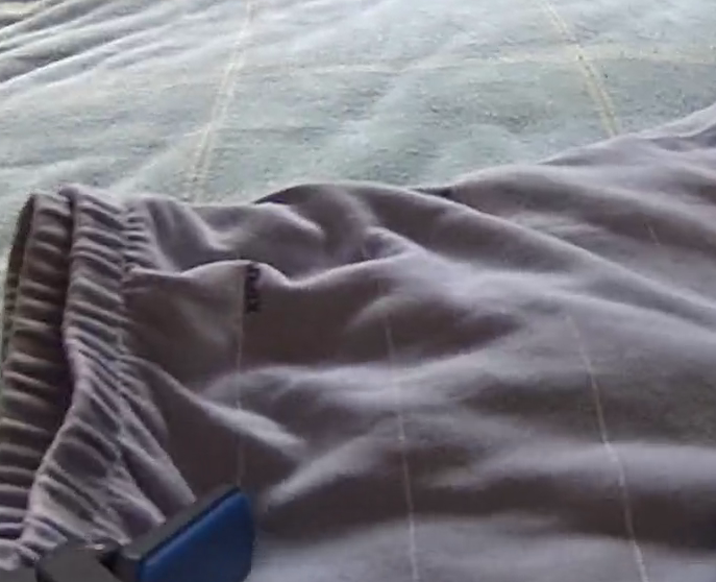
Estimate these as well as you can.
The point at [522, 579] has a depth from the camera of 0.136 metres.
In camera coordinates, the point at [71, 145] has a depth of 0.303 metres.
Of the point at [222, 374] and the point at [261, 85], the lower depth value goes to the point at [222, 374].
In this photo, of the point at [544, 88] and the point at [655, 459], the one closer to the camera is the point at [655, 459].
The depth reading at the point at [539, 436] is 0.154 metres.
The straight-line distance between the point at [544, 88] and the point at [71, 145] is 0.198 metres.
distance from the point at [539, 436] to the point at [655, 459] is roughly 0.024 metres
